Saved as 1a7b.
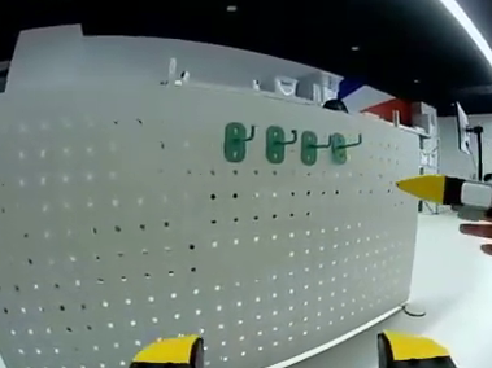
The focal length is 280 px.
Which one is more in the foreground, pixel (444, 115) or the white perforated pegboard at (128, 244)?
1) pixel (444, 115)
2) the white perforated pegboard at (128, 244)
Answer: 2
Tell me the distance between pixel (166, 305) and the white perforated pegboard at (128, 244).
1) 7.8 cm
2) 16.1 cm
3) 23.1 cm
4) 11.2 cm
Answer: 1
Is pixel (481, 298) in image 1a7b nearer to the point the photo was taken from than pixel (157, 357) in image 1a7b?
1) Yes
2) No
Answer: 2
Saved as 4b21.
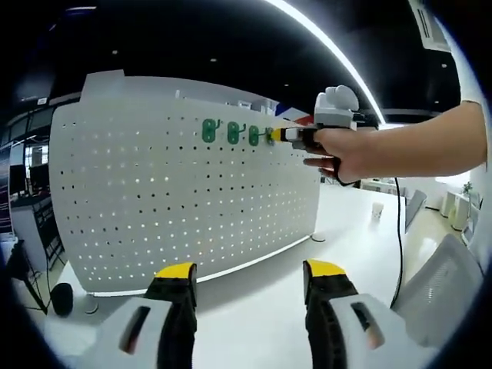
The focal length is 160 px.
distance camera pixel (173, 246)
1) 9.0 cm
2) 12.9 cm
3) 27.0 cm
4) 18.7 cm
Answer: 3
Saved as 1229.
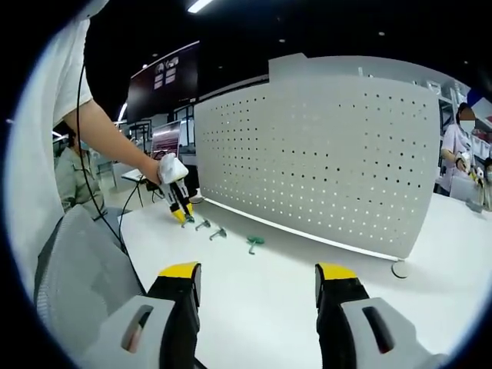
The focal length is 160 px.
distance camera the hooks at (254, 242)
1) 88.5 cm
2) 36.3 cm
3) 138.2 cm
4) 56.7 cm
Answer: 2
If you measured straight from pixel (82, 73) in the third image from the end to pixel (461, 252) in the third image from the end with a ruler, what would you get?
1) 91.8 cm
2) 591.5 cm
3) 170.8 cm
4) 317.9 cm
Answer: 4
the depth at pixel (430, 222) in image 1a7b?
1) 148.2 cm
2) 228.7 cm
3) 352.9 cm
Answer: 1
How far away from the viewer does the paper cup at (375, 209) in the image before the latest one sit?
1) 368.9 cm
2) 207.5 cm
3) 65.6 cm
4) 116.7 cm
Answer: 3
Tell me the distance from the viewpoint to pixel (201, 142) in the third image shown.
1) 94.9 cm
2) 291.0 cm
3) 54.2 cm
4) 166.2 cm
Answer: 3
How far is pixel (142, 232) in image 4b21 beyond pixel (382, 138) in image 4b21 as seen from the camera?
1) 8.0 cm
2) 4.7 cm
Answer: 1
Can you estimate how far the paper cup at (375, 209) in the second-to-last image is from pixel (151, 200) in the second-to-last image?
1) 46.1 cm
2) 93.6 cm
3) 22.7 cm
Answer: 2
